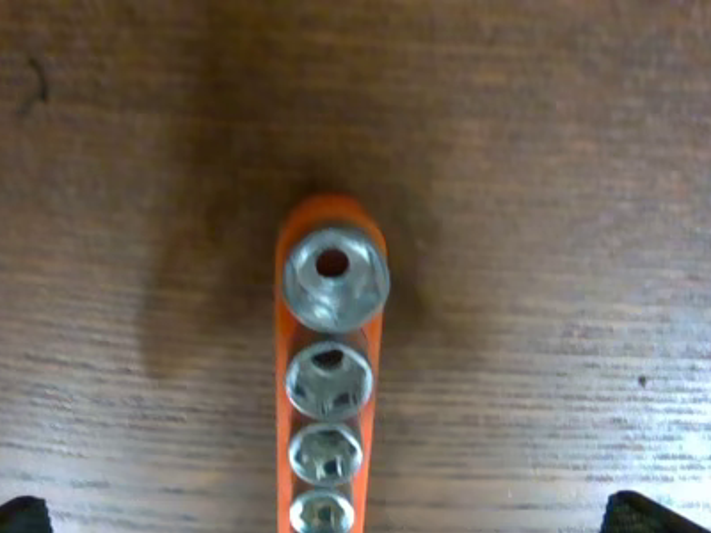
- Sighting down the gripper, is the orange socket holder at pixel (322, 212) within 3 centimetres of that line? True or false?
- false
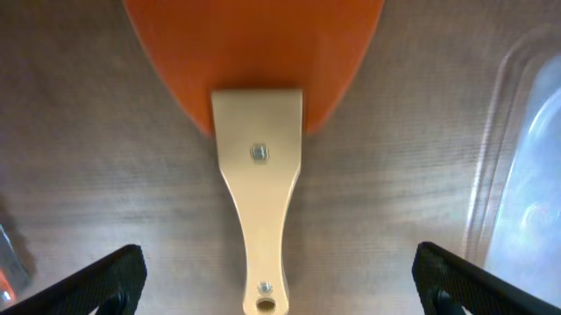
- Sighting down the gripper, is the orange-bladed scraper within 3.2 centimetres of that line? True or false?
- false
